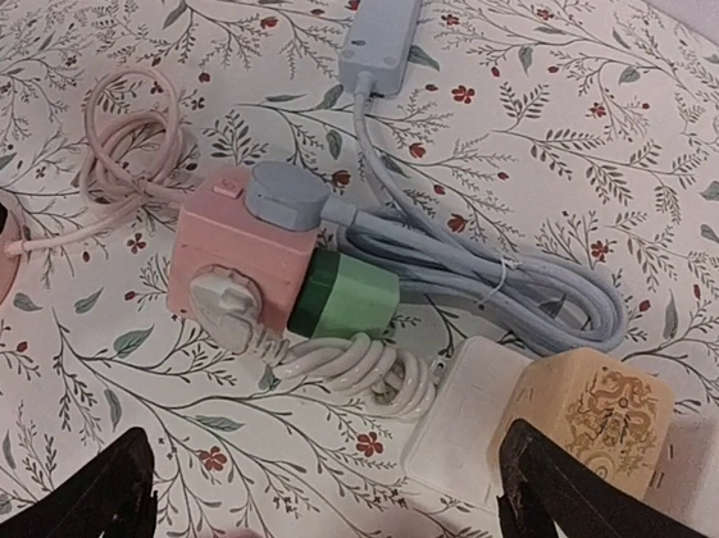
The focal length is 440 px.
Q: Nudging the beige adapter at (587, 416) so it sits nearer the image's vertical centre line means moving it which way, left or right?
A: left
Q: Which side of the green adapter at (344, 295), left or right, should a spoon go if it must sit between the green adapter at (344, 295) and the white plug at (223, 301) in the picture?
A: left
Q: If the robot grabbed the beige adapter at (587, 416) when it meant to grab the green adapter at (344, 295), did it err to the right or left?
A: right
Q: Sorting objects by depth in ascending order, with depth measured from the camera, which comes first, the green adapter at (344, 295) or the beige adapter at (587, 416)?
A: the beige adapter
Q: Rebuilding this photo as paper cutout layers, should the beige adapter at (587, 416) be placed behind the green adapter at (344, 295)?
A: no
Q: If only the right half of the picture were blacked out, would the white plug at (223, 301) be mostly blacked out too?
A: no
